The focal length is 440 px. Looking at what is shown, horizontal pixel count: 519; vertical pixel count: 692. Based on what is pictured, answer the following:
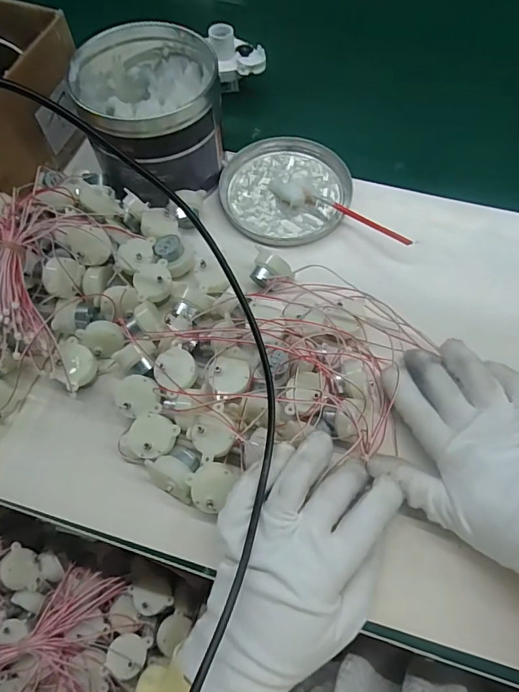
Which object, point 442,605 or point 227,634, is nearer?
point 227,634

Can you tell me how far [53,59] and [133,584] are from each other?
48.1 centimetres

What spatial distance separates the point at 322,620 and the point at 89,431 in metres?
0.217

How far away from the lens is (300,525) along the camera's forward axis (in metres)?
0.270

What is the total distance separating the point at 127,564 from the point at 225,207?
35.8cm

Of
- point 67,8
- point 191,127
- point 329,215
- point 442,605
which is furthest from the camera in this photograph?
point 67,8

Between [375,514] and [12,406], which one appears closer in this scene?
[375,514]

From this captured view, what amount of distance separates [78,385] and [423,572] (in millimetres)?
284

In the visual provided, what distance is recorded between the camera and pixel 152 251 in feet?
1.267

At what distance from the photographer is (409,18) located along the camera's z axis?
600 mm

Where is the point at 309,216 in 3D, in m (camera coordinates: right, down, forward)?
(0.049, -0.127, 0.431)

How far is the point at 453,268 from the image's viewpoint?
40.9 cm

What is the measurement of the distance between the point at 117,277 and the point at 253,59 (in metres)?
0.303

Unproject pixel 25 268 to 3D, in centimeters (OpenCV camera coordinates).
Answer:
(-18.4, -6.1, 34.5)

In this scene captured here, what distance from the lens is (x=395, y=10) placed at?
59.3 cm

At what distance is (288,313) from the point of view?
0.360 metres

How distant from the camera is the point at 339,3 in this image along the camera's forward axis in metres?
0.590

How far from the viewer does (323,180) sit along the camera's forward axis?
450 mm

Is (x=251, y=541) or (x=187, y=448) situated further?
(x=187, y=448)

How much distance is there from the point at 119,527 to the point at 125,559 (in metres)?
0.121

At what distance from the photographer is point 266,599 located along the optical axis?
0.256 m

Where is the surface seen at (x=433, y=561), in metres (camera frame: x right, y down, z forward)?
(0.119, 0.148, 0.298)

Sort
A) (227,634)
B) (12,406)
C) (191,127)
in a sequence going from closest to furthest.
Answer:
1. (227,634)
2. (12,406)
3. (191,127)
